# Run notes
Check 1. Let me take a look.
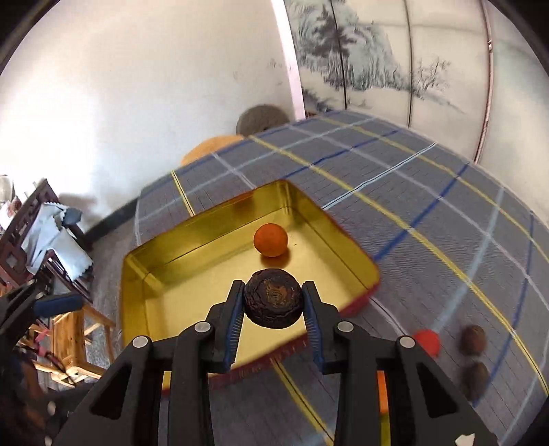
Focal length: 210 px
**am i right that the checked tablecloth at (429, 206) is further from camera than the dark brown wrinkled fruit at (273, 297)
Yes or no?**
yes

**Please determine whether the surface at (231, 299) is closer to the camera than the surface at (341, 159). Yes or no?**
yes

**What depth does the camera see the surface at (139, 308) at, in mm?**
202

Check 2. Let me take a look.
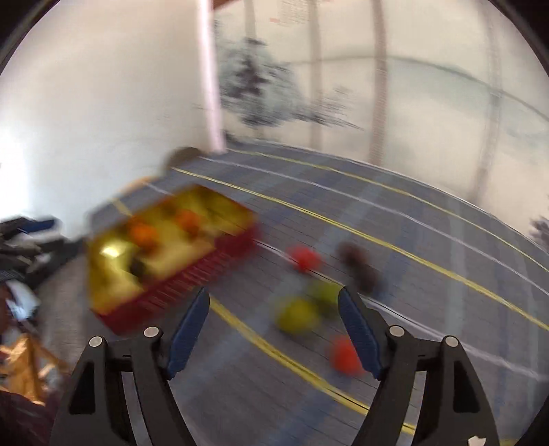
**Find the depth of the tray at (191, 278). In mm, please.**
222

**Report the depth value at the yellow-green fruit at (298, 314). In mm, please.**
176

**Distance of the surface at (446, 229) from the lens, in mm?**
304

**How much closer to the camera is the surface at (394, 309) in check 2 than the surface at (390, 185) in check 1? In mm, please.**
96

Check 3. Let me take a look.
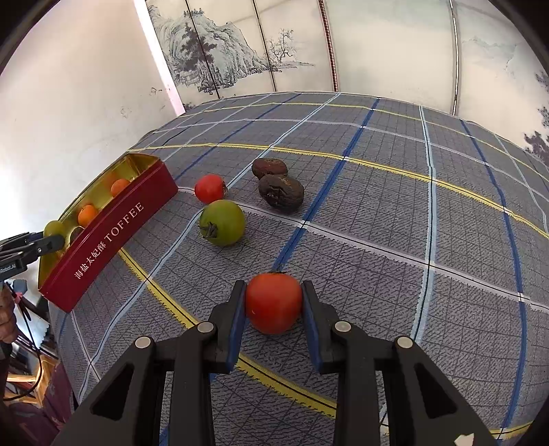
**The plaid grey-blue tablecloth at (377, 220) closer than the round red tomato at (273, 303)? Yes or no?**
no

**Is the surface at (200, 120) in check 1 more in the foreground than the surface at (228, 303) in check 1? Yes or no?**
no

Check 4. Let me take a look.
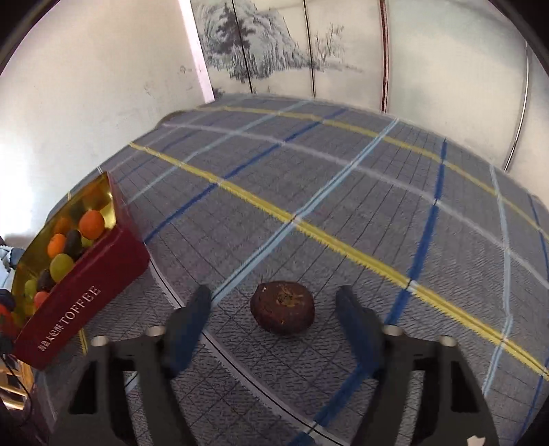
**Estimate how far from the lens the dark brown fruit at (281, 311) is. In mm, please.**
104

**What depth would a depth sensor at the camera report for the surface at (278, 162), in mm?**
239

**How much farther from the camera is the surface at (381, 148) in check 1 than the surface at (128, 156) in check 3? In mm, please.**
77

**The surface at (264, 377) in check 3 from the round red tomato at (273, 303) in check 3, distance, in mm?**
48

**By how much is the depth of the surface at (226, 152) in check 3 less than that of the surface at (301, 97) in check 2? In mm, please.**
815

